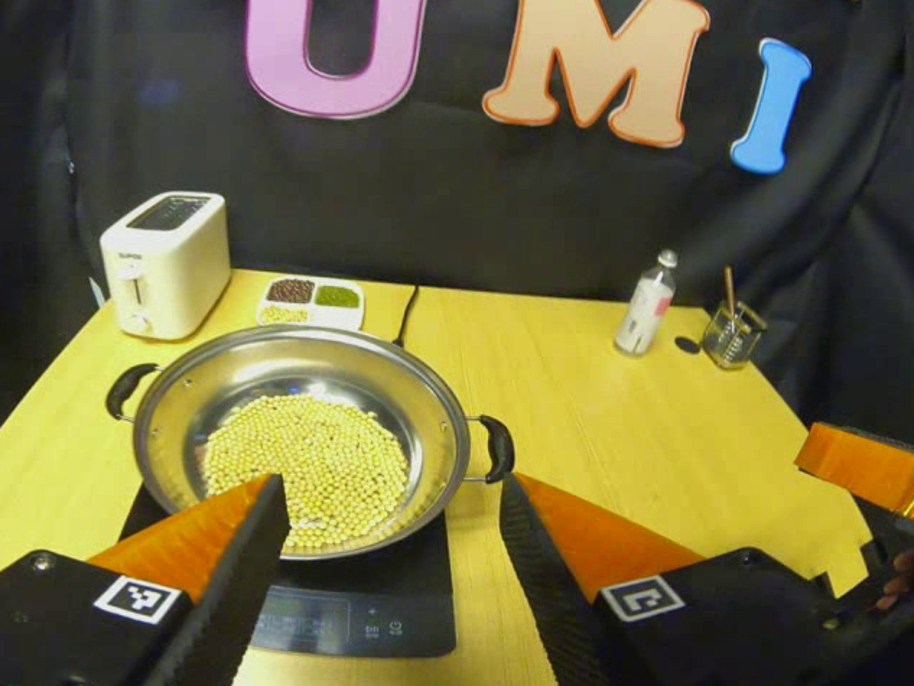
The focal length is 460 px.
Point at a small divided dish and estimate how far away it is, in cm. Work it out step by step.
Position in the image: (305, 299)
Opposite edges: (260, 299), (363, 305)
Span in pixels = √((363 − 260)² + (305 − 299)²) = 103 px
Actual span ≈ 15.8 cm
Depth = focal length × actual span ÷ span in pixels = 460 × 15.8 ÷ 103 = 70.6 cm
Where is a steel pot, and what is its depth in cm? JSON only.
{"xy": [266, 360], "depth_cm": 41.3}
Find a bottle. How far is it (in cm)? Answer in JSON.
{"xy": [651, 299], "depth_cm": 59.2}
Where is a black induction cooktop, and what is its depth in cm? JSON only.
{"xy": [363, 605], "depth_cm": 25.5}
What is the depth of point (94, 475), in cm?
36.4
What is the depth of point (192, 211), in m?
0.625
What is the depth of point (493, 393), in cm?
56.1
